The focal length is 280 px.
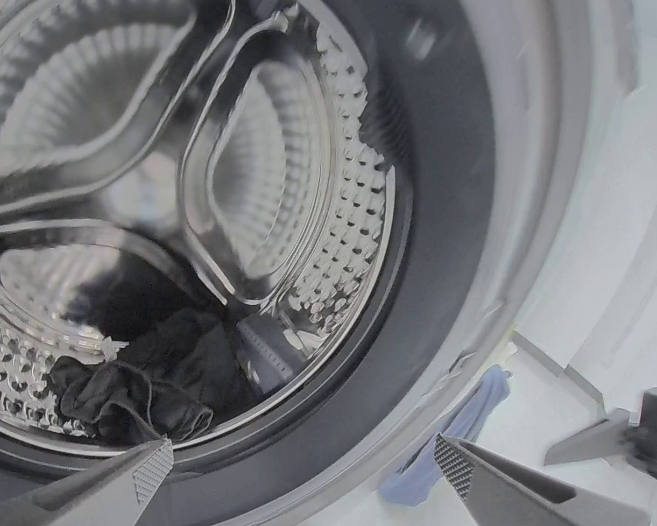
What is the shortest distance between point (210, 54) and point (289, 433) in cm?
37.2

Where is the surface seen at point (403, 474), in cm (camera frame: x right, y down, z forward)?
(15.9, 41.0, 45.0)

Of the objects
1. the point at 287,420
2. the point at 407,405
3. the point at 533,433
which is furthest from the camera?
the point at 533,433

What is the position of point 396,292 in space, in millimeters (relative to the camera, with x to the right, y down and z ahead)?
(43, 18, 174)

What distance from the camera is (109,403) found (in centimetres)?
17.0

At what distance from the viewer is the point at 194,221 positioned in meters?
0.31

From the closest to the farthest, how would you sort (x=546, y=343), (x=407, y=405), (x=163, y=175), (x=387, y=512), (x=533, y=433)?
(x=407, y=405) → (x=163, y=175) → (x=387, y=512) → (x=533, y=433) → (x=546, y=343)

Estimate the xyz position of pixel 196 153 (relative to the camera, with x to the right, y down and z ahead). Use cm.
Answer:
(-14.0, -12.2, 27.6)

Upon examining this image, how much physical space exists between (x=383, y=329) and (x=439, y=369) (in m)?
0.04

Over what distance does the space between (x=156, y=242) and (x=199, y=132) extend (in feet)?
0.45

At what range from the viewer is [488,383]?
0.43 metres

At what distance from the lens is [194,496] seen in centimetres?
14.4

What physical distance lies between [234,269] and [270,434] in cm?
24.9

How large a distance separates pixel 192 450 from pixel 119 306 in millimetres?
230

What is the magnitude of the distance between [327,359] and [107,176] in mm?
282

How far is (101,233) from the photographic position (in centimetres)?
25.5

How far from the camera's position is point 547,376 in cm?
165.4

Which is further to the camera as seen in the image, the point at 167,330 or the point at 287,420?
the point at 167,330

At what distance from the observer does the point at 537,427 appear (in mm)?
987

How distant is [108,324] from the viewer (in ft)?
0.98

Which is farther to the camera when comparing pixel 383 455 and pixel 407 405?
pixel 383 455

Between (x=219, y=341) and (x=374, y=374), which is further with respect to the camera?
(x=219, y=341)

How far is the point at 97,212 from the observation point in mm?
243
